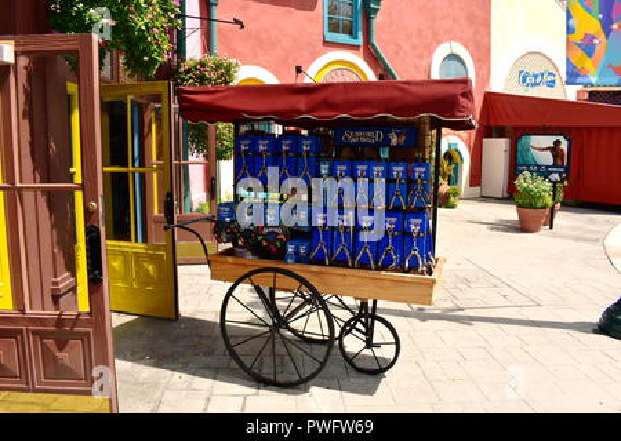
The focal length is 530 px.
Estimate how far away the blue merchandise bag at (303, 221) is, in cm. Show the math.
Edge pixels: (309, 206), (309, 232)
Physical size ≈ 21.9 cm
Apparent size = 232 − 206 = 26 px
Distance from the camera = focal length × physical size / apparent size = 530 × 21.9 / 26 = 446.4 cm
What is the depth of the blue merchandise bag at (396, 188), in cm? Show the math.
Edge pixels: (398, 162), (397, 208)
Physical size ≈ 35.9 cm
Apparent size = √((398 − 397)² + (208 − 162)²) = 46 px
Distance from the camera = focal length × physical size / apparent size = 530 × 35.9 / 46 = 413.6 cm
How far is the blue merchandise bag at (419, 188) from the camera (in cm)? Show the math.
Edge pixels: (420, 162), (419, 208)
Physical size ≈ 35.7 cm
Apparent size = √((420 − 419)² + (208 − 162)²) = 46 px
Distance from the camera = focal length × physical size / apparent size = 530 × 35.7 / 46 = 411.3 cm
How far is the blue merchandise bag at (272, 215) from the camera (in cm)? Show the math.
Edge pixels: (272, 201), (272, 226)
Physical size ≈ 21.0 cm
Apparent size = 226 − 201 = 25 px
Distance from the camera = focal length × physical size / apparent size = 530 × 21.0 / 25 = 445.2 cm
